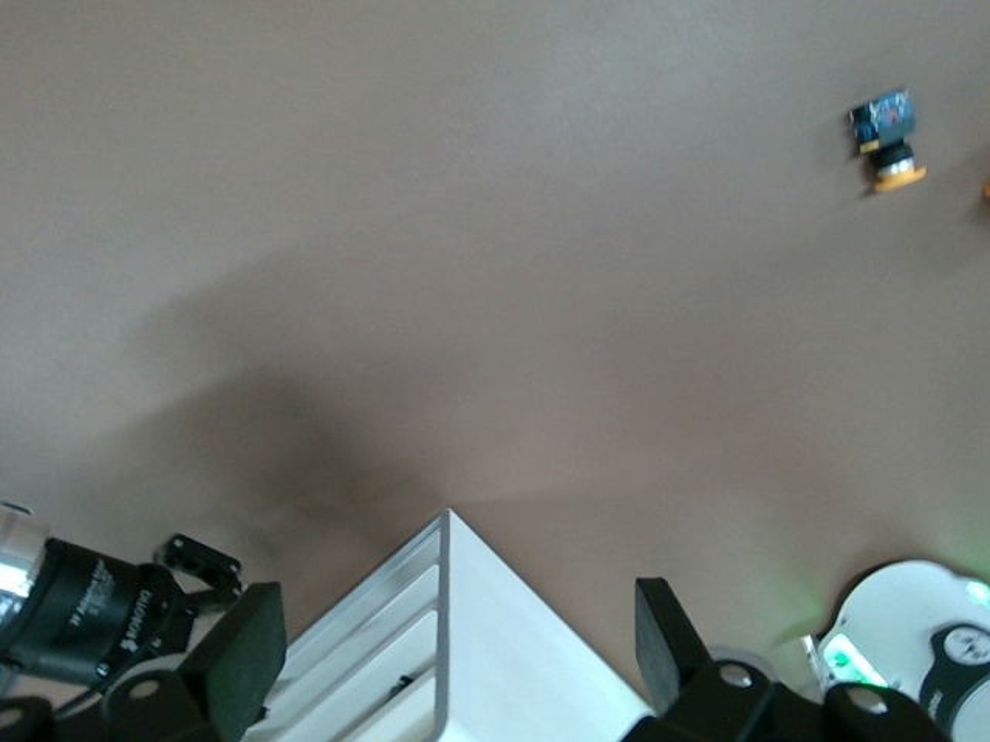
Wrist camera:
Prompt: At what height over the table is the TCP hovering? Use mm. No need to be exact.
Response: Roughly 397 mm

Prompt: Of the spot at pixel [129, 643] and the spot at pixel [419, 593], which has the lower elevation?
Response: The spot at pixel [419, 593]

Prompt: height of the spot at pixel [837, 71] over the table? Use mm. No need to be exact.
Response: Roughly 0 mm

